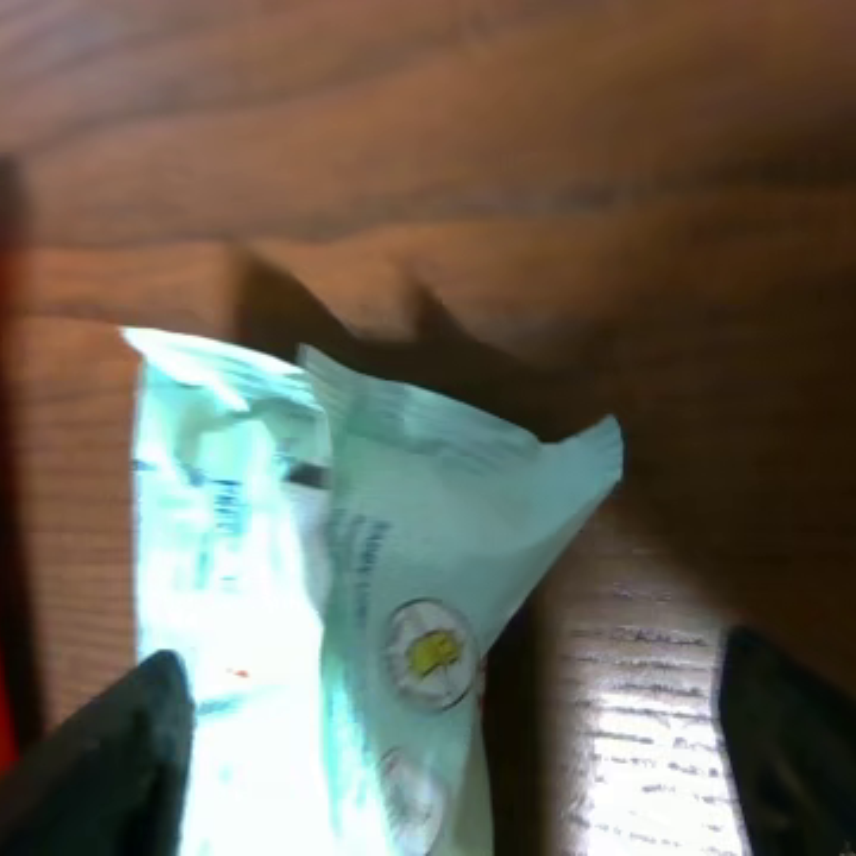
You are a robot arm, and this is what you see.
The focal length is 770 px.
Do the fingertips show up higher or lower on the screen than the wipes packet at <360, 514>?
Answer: lower
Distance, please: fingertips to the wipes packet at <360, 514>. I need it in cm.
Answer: 2.5
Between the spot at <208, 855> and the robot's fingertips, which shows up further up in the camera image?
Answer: the robot's fingertips
